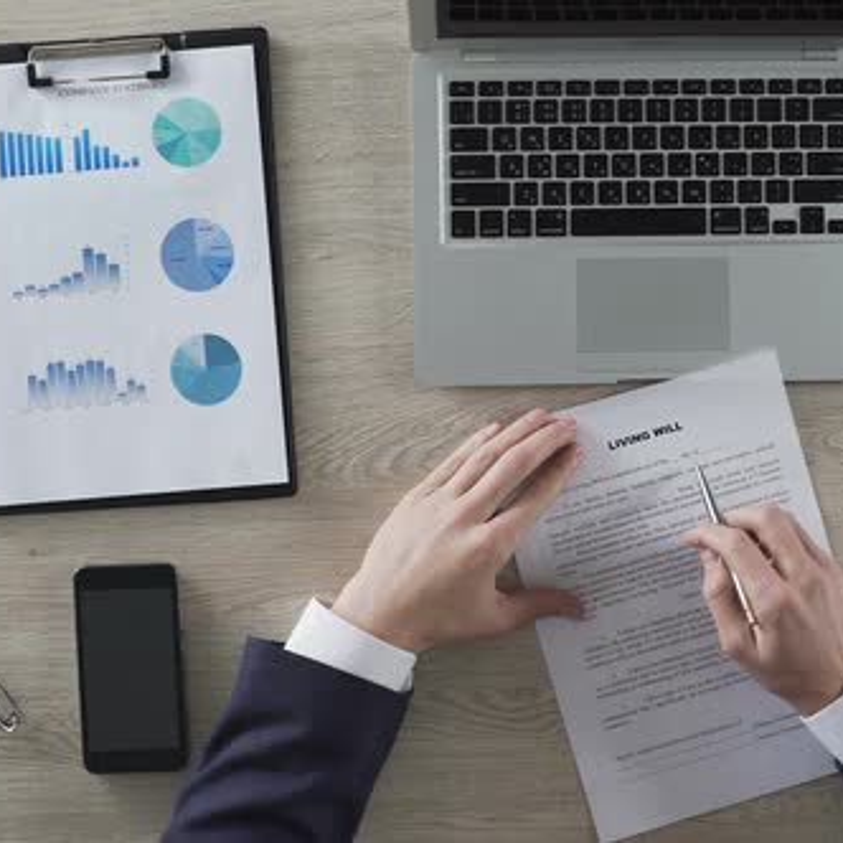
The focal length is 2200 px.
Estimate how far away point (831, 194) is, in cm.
146.8
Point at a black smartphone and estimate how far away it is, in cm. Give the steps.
Pixel: (130, 669)
Edges: (123, 564), (138, 770)
Size in the image = √((138 − 123)² + (770 − 564)²) = 207 px
True size ≈ 13.7 cm
Depth = focal length × true size ÷ size in the image = 2200 × 13.7 ÷ 207 = 145.6 cm
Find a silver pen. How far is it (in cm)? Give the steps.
Pixel: (719, 521)
Edges: (696, 465), (755, 628)
Size in the image = √((755 − 696)² + (628 − 465)²) = 173 px
True size ≈ 11.5 cm
Depth = focal length × true size ÷ size in the image = 2200 × 11.5 ÷ 173 = 146.2 cm
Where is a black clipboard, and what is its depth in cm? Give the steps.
Pixel: (41, 79)
Edges: (102, 39), (112, 506)
Size in the image = √((112 − 102)² + (506 − 39)²) = 467 px
True size ≈ 31.3 cm
Depth = focal length × true size ÷ size in the image = 2200 × 31.3 ÷ 467 = 147.5 cm
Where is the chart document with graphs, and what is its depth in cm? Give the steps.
Pixel: (115, 280)
Edges: (105, 57), (125, 498)
Size in the image = √((125 − 105)² + (498 − 57)²) = 441 px
True size ≈ 29.6 cm
Depth = focal length × true size ÷ size in the image = 2200 × 29.6 ÷ 441 = 147.7 cm
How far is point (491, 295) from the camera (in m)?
1.469
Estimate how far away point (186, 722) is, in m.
1.472
